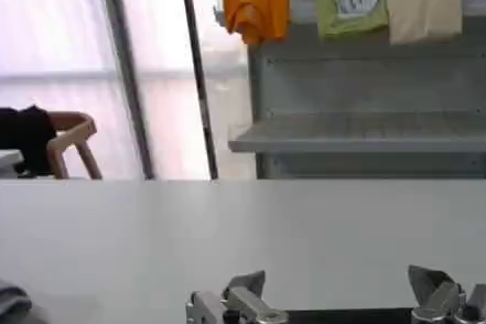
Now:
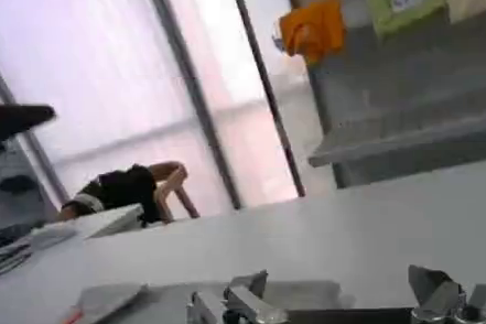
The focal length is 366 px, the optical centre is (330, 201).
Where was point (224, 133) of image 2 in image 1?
[146, 96]
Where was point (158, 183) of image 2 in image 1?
[57, 133]
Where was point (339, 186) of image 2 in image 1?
[261, 176]
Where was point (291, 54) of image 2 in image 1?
[230, 31]
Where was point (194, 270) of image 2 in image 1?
[54, 236]
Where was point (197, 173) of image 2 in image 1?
[107, 131]
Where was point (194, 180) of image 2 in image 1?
[102, 137]
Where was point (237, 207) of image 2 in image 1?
[150, 177]
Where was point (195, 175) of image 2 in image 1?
[104, 133]
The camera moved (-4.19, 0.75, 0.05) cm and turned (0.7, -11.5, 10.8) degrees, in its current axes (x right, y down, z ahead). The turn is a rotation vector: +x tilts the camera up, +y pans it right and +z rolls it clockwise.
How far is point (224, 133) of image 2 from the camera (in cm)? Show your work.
Match in image 1: (146, 96)
Lens distortion: small
Without the rotation = (146, 96) rotated by (-0.7, 11.5, -10.8) degrees = (216, 136)
Parallax in x = 216 - 224 = -8 px, too small to triangulate
Depth ≈ 189.6 cm
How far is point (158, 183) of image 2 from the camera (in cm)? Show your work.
Match in image 1: (57, 133)
Lens distortion: small
Without the rotation = (57, 133) rotated by (-0.7, 11.5, -10.8) degrees = (151, 185)
Parallax in x = 151 - 158 = -7 px, too small to triangulate
Depth ≈ 195.2 cm
